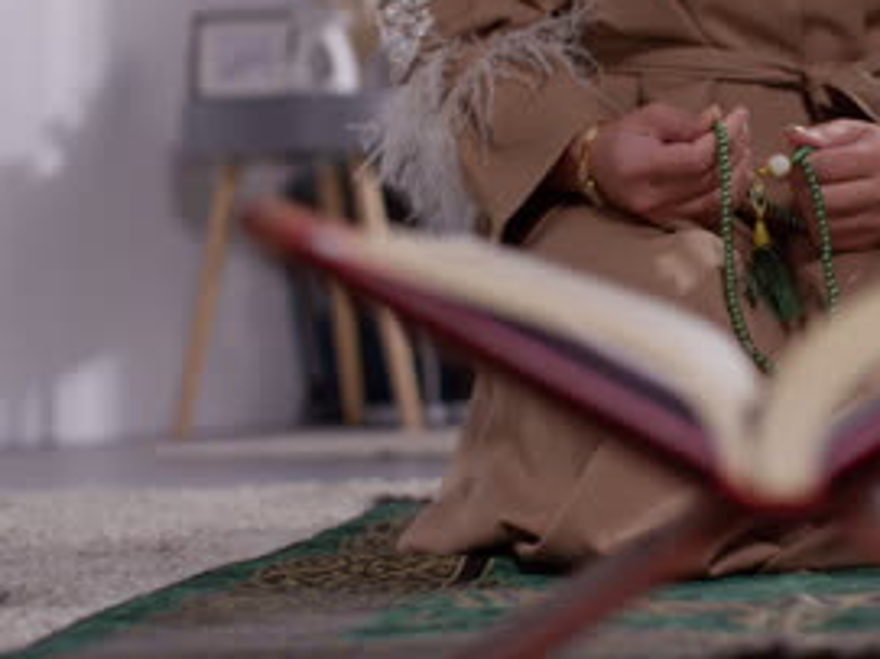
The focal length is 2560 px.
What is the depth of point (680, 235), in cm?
155.4
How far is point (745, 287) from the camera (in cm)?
155.4
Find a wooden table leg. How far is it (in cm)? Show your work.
Position in the image: (206, 293)
Endpoints: (180, 436), (228, 163)
Apparent size = √((228 - 180)² + (436 - 163)²) = 277 px
Physical size ≈ 34.9 cm
Depth = focal length · physical size / apparent size = 2560 · 34.9 / 277 = 322.5 cm
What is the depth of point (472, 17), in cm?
161.5
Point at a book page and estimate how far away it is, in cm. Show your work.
Position in the image: (586, 319)
Endpoints: (342, 235), (758, 397)
Apparent size = √((758 - 342)² + (397 - 235)²) = 446 px
Physical size ≈ 16.8 cm
Depth = focal length · physical size / apparent size = 2560 · 16.8 / 446 = 96.4 cm
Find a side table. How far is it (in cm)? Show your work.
Position in the image: (329, 157)
Endpoints: (264, 99), (349, 423)
Apparent size = √((349 - 264)² + (423 - 99)²) = 335 px
Physical size ≈ 41.6 cm
Depth = focal length · physical size / apparent size = 2560 · 41.6 / 335 = 317.9 cm
